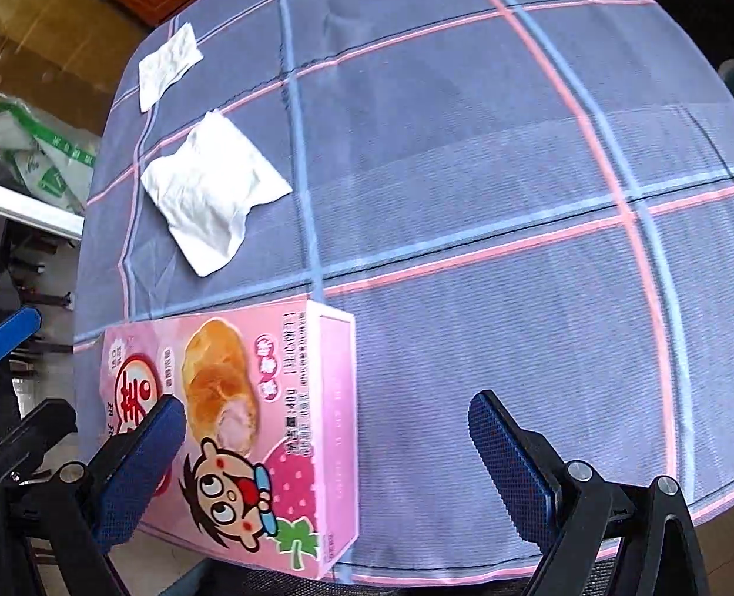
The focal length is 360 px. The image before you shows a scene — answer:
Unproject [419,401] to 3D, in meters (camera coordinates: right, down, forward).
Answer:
(0.024, 0.047, 0.160)

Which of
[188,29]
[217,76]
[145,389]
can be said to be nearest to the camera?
[145,389]

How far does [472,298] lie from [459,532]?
109mm

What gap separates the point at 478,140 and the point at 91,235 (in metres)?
0.36

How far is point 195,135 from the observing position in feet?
0.80

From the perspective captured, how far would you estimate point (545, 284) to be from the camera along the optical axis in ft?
0.49

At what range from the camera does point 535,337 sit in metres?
0.15

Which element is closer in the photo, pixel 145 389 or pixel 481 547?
pixel 481 547

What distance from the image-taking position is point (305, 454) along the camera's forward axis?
125 mm

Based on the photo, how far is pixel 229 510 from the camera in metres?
0.13

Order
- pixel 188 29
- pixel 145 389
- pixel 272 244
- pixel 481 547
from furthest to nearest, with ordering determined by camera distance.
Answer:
pixel 188 29, pixel 272 244, pixel 145 389, pixel 481 547

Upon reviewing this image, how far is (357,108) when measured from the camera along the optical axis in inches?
7.93

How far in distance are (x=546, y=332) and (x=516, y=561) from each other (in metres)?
0.11

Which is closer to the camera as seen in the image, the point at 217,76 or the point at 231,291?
the point at 231,291

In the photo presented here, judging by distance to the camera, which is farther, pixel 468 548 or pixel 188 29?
pixel 188 29

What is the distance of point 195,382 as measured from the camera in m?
0.15

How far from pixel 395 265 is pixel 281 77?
17.6cm

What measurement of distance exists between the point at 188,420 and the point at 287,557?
0.250ft

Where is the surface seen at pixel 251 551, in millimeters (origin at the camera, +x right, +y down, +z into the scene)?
(-47, 112, 125)

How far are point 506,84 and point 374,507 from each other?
236 mm

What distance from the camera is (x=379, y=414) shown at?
165mm

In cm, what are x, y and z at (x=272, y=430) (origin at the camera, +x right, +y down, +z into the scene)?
(-3.6, 5.2, 13.0)

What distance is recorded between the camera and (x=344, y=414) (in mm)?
152
